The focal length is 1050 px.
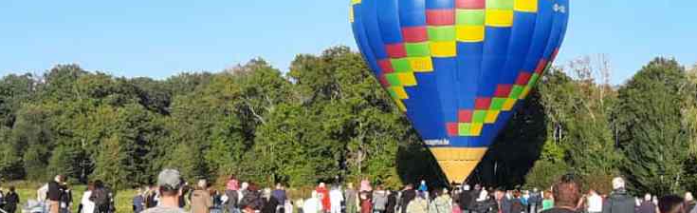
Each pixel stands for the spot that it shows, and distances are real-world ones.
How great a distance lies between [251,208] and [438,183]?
37410 mm

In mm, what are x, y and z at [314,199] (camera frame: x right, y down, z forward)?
(-786, 2143, 24389)

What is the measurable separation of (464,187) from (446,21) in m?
5.07

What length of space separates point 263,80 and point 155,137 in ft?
60.2

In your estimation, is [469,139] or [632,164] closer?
[469,139]

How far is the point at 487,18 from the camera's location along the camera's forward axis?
1232 inches

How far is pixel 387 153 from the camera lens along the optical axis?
187ft

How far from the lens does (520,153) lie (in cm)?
5698

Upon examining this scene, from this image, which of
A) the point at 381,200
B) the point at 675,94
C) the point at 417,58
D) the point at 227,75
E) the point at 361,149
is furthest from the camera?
the point at 227,75

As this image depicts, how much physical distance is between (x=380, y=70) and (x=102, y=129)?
165 feet

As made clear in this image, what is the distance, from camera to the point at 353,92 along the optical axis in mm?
57728

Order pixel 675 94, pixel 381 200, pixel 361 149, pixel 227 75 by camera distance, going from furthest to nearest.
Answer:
pixel 227 75, pixel 361 149, pixel 675 94, pixel 381 200

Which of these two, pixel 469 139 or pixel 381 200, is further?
pixel 469 139

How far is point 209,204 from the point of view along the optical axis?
1781 cm

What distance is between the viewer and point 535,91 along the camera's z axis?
57.6 metres

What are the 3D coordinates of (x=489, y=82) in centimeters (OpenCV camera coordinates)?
(438, -75, 3227)

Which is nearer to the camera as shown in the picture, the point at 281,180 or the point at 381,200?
the point at 381,200

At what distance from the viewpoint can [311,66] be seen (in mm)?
60953

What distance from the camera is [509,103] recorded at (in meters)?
33.5

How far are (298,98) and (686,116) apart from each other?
26.3m

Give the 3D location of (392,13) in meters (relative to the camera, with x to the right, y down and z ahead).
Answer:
(1.34, -2.83, 32.09)

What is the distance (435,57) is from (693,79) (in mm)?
15872

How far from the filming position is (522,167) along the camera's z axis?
57043 millimetres
